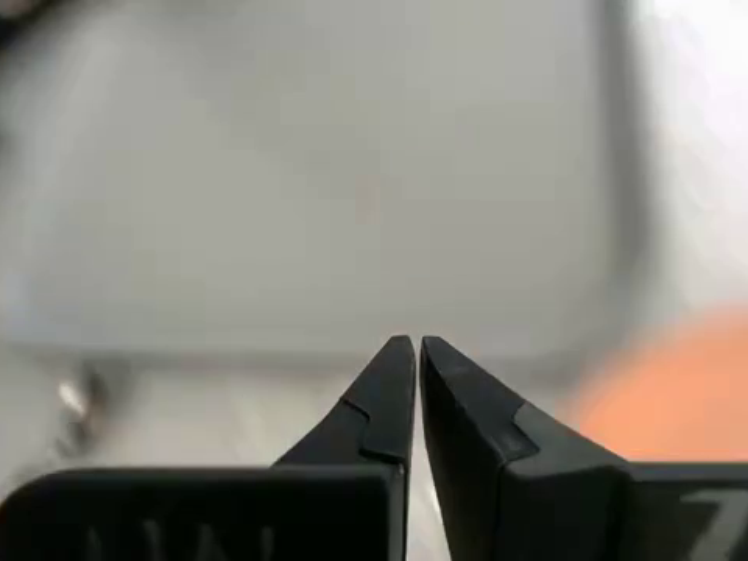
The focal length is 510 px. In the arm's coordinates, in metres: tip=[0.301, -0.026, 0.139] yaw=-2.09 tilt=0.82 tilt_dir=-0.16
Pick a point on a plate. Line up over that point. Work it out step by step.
Plate: at (731, 374)
Spot straight below the gripper: (510, 431)
Offset right in the image ≈ 0.088 m
Offset up in the image ≈ 0.016 m
Image right, in the arm's axes = (cos(yaw), sin(yaw)) = (cos(-2.09), sin(-2.09)) = (-0.496, -0.868)
Image up, in the arm's axes = (-sin(yaw), cos(yaw)) = (0.868, -0.496)
Move = offset right × image right + offset up × image up = 0.088 × (-0.496, -0.868) + 0.016 × (0.868, -0.496) = (-0.030, -0.084) m
Goal = tip + move = (0.301, -0.026) + (-0.030, -0.084) = (0.271, -0.110) m
Distance to move = √((-0.030)² + (-0.084)²) = 0.089 m
Already lined up (within 0.02 m)? 0.089 ≥ 0.02, so no
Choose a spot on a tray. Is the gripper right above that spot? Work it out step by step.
Tray: at (318, 172)
Spot straight below the gripper: (510, 431)
Offset right in the image ≈ -0.101 m
Offset up in the image ≈ 0.159 m
Image right, in the arm's axes = (cos(yaw), sin(yaw)) = (cos(-2.09), sin(-2.09)) = (-0.496, -0.868)
Image up, in the arm's axes = (-sin(yaw), cos(yaw)) = (0.868, -0.496)
Move = offset right × image right + offset up × image up = -0.101 × (-0.496, -0.868) + 0.159 × (0.868, -0.496) = (0.188, 0.009) m
Goal = tip + move = (0.301, -0.026) + (0.188, 0.009) = (0.489, -0.017) m
Distance to move = √(0.188² + 0.009²) = 0.188 m
Lined up (within 0.02 m)? 0.188 ≥ 0.02, so no
